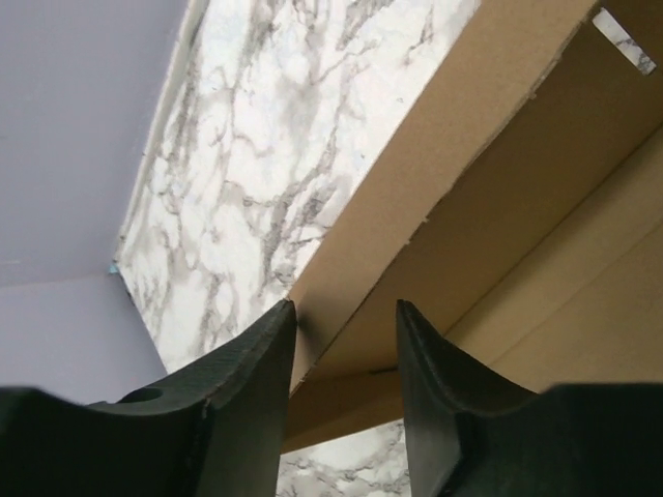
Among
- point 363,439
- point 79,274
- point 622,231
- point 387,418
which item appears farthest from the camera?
point 79,274

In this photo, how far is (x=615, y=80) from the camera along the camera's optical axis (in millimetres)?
138

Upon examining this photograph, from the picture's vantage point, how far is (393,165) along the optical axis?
120mm

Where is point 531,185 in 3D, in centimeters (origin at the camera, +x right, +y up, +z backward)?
(7.7, 2.4, -16.6)

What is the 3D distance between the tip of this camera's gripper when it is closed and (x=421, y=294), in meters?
0.058

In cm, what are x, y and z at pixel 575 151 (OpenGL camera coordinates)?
(9.2, 3.6, -16.1)

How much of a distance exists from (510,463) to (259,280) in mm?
351

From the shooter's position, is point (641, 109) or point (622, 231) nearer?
point (641, 109)

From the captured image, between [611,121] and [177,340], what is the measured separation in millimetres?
457

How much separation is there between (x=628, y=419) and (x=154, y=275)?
21.16 inches

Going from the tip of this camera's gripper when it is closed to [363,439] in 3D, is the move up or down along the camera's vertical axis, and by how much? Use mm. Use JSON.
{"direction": "down", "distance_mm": 116}

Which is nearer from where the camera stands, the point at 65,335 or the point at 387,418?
the point at 387,418

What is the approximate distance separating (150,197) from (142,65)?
0.136 m

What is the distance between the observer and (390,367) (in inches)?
9.97

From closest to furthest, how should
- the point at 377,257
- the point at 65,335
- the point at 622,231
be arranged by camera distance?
the point at 377,257 → the point at 622,231 → the point at 65,335

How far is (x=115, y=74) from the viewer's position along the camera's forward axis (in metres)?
0.450

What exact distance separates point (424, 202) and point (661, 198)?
0.448ft

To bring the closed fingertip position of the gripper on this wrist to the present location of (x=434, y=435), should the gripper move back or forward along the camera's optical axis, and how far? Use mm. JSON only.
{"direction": "back", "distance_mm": 82}

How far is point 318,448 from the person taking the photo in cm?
35.1

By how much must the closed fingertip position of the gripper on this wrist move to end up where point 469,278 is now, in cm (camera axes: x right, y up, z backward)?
(6.2, 0.6, -6.1)

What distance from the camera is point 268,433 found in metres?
0.102

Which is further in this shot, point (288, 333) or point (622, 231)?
point (622, 231)

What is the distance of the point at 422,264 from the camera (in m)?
0.173

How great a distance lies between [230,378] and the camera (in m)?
0.084

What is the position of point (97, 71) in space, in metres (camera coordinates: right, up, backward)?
(-0.220, 0.167, -0.442)

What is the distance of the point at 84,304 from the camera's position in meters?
0.599

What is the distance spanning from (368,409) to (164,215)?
350 millimetres
